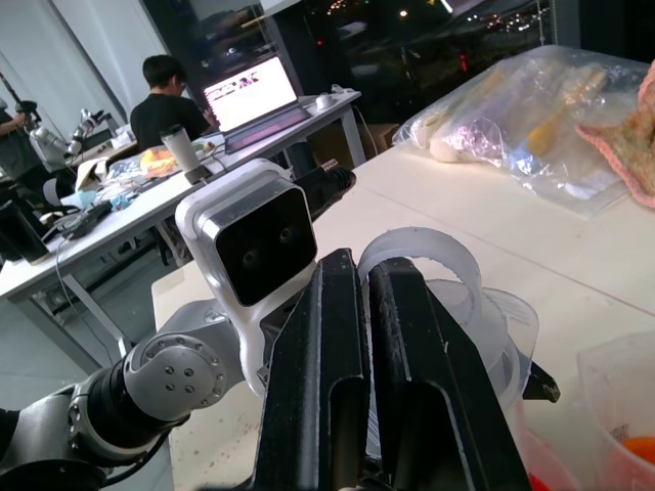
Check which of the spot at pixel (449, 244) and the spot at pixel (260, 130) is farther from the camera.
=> It's the spot at pixel (260, 130).
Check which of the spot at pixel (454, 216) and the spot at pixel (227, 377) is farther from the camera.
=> It's the spot at pixel (454, 216).
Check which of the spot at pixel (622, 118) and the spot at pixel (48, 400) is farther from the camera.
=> It's the spot at pixel (622, 118).
